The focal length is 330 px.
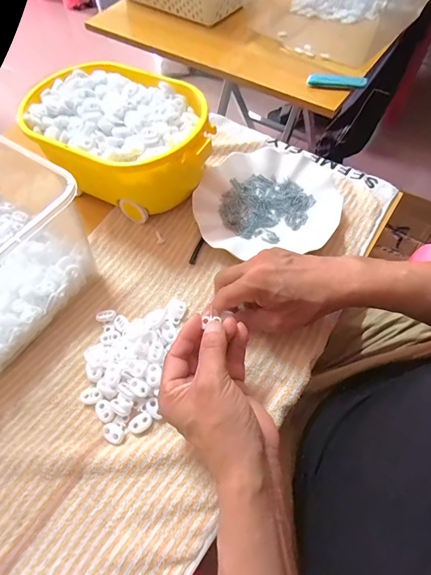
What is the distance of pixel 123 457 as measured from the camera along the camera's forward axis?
1.020 ft

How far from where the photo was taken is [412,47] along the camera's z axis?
1297mm

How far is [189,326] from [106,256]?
0.604 ft

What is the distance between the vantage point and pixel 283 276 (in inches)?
12.15

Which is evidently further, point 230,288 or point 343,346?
point 343,346

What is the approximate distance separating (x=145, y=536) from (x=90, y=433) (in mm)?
102

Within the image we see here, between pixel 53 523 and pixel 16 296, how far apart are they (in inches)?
8.54

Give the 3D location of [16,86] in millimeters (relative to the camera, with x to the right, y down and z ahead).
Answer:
(-1214, -1226, 2041)

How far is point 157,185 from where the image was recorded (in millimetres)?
387

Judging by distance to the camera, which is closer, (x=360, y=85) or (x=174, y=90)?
(x=174, y=90)

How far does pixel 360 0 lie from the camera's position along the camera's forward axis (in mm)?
693

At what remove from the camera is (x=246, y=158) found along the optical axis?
1.553ft

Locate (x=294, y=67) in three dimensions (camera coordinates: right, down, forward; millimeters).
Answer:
(148, -413, 628)

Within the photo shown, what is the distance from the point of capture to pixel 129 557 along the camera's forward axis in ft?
0.907

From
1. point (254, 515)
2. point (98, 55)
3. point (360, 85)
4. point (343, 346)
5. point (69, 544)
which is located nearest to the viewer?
point (254, 515)

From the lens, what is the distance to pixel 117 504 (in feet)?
0.970

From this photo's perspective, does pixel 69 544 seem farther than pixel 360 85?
No

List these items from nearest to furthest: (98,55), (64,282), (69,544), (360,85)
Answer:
(69,544)
(64,282)
(360,85)
(98,55)

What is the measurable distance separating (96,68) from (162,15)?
1.397 feet

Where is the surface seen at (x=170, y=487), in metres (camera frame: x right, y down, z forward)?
(-0.040, 0.178, 0.298)

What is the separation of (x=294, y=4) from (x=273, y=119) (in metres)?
0.496

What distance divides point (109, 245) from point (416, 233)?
0.988 metres

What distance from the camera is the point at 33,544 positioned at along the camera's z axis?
0.286m
